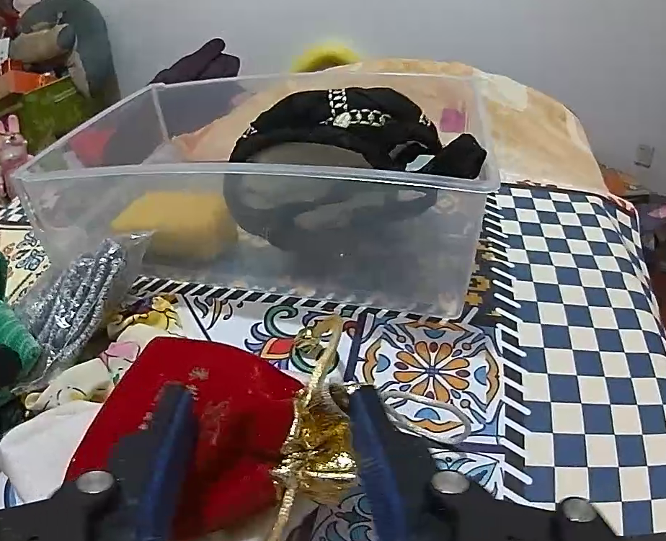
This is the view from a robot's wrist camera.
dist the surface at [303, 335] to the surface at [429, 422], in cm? Around 7.1cm, point to point.
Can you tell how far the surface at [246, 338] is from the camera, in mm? Approximately 202mm.
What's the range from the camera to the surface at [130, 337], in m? Roughly 0.184m.
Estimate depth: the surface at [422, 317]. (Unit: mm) The camera is 209mm from the surface at [422, 317].
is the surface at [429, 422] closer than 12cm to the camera nope
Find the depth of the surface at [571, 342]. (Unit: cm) Its depth is about 18.8cm.
